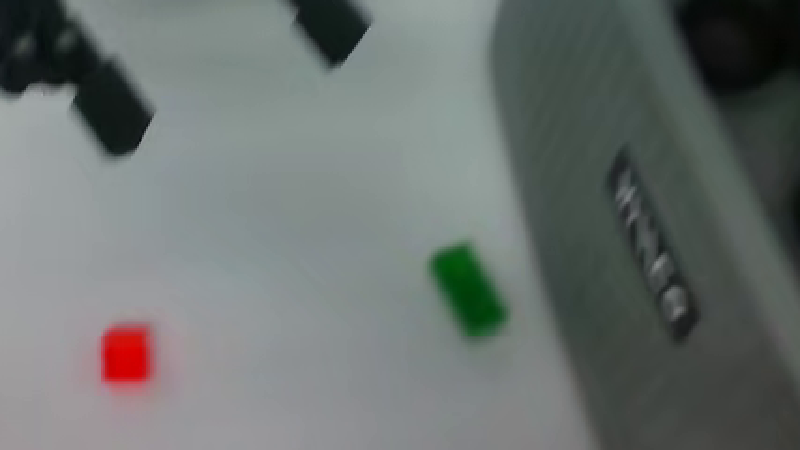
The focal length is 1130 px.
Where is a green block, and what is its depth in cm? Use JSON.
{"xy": [478, 308], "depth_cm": 39.9}
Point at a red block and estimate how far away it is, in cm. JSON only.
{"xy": [128, 342], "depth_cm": 38.6}
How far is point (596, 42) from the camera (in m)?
0.339
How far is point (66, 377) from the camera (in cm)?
38.9
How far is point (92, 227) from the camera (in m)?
0.421
